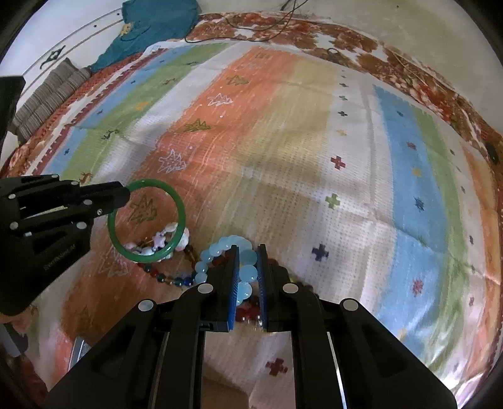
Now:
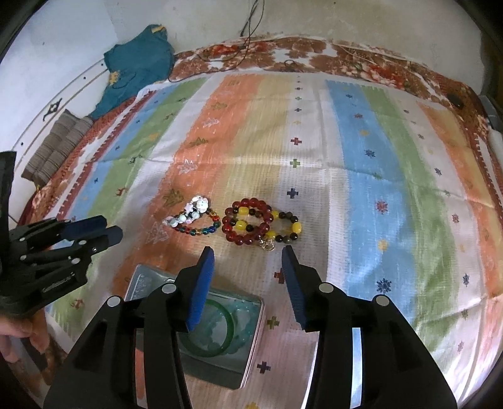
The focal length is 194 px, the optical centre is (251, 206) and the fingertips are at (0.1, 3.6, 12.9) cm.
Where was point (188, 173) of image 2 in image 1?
[171, 173]
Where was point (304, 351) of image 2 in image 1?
out of view
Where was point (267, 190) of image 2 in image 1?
[283, 237]
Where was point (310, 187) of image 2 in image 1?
[345, 246]
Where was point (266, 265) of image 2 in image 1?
[258, 351]
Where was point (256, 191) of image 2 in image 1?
[267, 234]
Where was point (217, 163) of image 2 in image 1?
[215, 168]
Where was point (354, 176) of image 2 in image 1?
[402, 241]
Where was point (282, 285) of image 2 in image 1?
[274, 377]
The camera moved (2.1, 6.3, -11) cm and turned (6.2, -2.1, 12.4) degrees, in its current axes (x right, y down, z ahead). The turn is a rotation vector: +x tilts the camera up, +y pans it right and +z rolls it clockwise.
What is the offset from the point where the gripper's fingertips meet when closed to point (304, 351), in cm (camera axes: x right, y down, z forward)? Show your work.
In image 1: out of view, so can't triangulate
Depth ~ 15.7 cm
Right of the camera ~ 5.6 cm
Down from the camera ~ 15.4 cm
From the fingertips = (right, down, depth) - fingertips = (5.6, 15.4, 15.7) - (0.1, 3.6, 12.9) = (5.5, 11.8, 2.8) cm
Would closing now pinch that exact spot? no
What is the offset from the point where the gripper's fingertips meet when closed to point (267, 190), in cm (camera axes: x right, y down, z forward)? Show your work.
In image 1: (283, 237)
Lens distortion: small
Corrected for the turn = (283, 237) rotated by (-6.2, 2.1, -12.4) degrees = (299, 250)
Disparity in y = 250 - 190 = 60 px
Pixels from centre = 250 - 206 = 44 px
Depth = (focal length * move down - pixels from centre * move ahead) / disparity = (194 * 6.3 - 44 * (-11)) / 60 = (1222.2 - (-484)) / 60 = 1706.2 / 60 = 28.4 cm
Right of the camera = (x - centre x) * depth / focal length = (267 - 251) * 28.4 / 194 = 2.3 cm
Down from the camera = (y - centre y) * depth / focal length = (190 - 206) * 28.4 / 194 = -2.3 cm
From the fingertips = (right, down, depth) - fingertips = (2.3, -2.3, 28.4) - (0.1, 3.6, 12.9) = (2.2, -5.9, 15.5) cm
Would closing now pinch that exact spot? no
